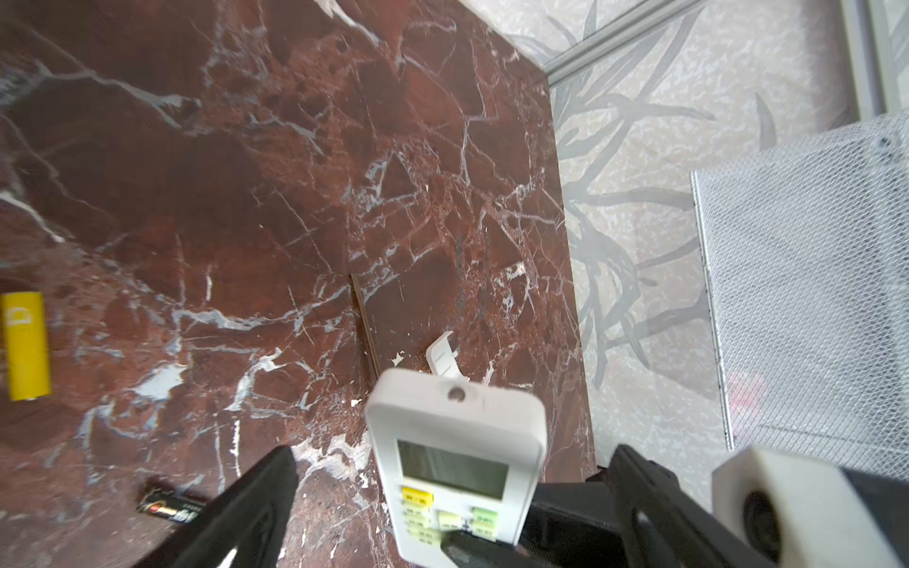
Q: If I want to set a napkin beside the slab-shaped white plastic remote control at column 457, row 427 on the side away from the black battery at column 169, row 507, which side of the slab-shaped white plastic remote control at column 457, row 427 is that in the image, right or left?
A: right
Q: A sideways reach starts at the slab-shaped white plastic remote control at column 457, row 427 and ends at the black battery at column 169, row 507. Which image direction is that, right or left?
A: left
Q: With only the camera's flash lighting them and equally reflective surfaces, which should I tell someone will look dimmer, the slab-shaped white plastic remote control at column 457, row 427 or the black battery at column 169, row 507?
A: the black battery
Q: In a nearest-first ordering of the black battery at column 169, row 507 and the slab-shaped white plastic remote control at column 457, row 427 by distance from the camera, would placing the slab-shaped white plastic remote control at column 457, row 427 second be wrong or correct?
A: wrong
